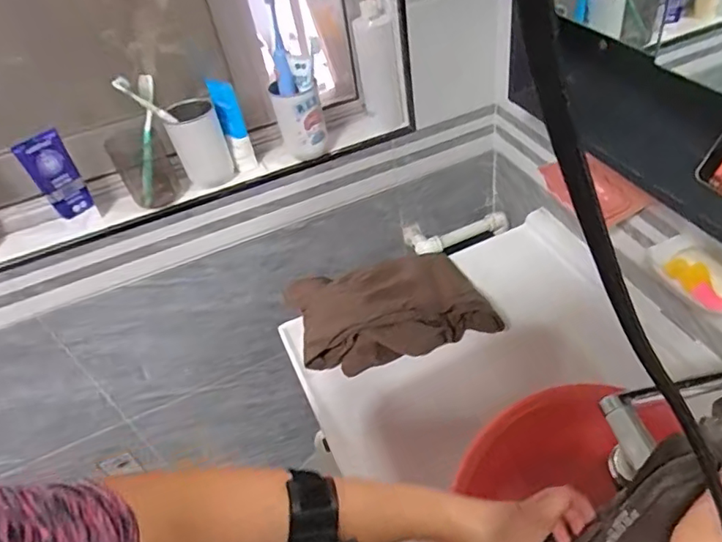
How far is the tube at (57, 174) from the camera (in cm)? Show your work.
Edges: (31, 137), (75, 217)
True size: about 13.4 cm
Apparent size = sqrt((75 - 31)^2 + (217 - 137)^2) = 91 px
Focal length: about 540 px
Distance = focal length * true size / apparent size = 540 * 13.4 / 91 = 79.5 cm
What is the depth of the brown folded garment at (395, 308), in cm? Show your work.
Edges: (304, 364), (496, 309)
True size: about 31.0 cm
Apparent size = sqrt((496 - 304)^2 + (364 - 309)^2) = 200 px
Distance = focal length * true size / apparent size = 540 * 31.0 / 200 = 83.7 cm
